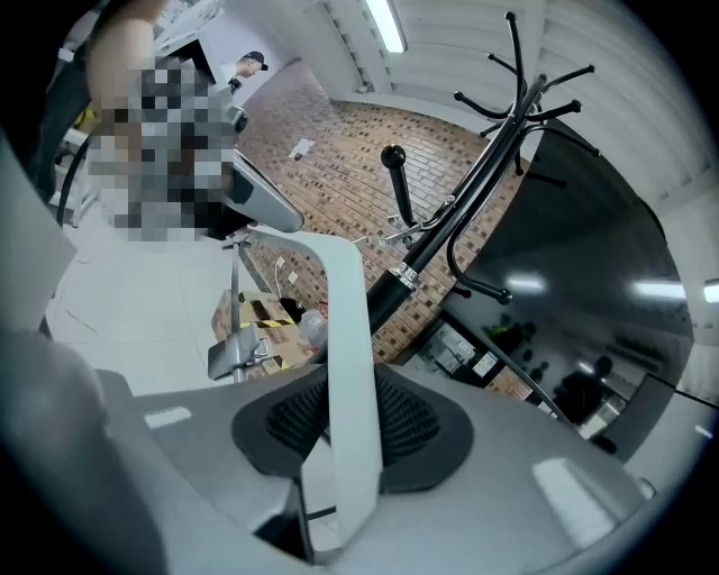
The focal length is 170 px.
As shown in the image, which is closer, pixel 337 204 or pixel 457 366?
pixel 457 366

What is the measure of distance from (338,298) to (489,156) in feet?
0.904

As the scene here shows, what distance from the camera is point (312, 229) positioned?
130.7 cm

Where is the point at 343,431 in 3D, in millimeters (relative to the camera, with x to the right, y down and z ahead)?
(-8, 77, 70)

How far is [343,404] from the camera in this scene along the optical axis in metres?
0.077

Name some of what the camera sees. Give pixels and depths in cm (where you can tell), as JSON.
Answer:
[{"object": "wire hook", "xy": [396, 236]}, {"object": "rack", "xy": [472, 192], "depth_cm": 17.7}]

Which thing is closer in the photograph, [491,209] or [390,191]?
[491,209]

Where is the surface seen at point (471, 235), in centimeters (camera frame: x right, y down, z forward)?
(67.3, -28.4, 88.3)

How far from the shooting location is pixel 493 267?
249 millimetres

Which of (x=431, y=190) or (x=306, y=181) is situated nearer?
(x=431, y=190)

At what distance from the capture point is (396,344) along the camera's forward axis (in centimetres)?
97.9

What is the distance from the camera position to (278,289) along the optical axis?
1362 millimetres

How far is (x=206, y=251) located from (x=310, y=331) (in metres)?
1.311

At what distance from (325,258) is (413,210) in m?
1.076

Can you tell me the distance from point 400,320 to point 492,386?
0.702m

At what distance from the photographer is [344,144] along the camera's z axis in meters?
1.291

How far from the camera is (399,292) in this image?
0.201 meters

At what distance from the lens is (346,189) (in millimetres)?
1234
